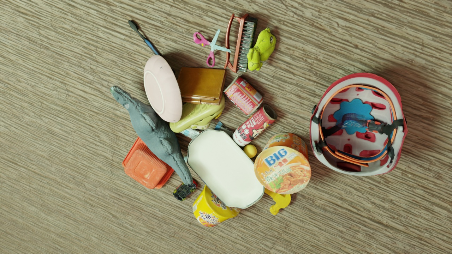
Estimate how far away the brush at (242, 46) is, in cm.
81.3
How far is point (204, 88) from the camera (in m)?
0.860
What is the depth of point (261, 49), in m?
0.782
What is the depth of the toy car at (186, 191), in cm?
110.6
